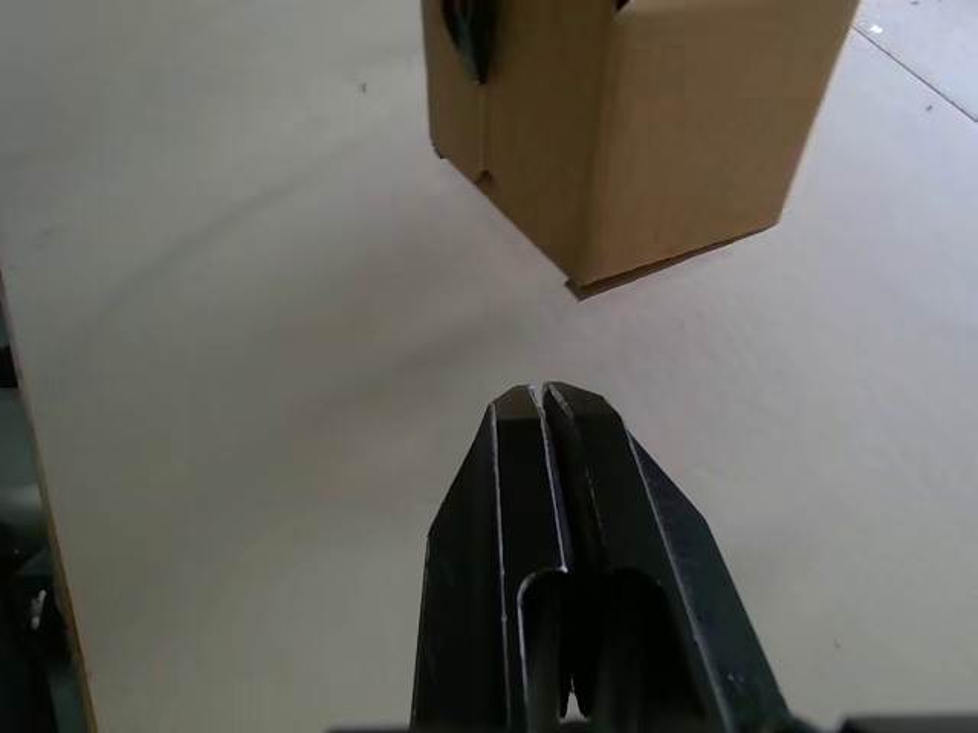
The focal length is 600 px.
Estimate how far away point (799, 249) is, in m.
0.22
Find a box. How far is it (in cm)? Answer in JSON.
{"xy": [642, 124], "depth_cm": 15.8}
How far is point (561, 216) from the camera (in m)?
0.19
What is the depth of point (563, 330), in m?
0.21
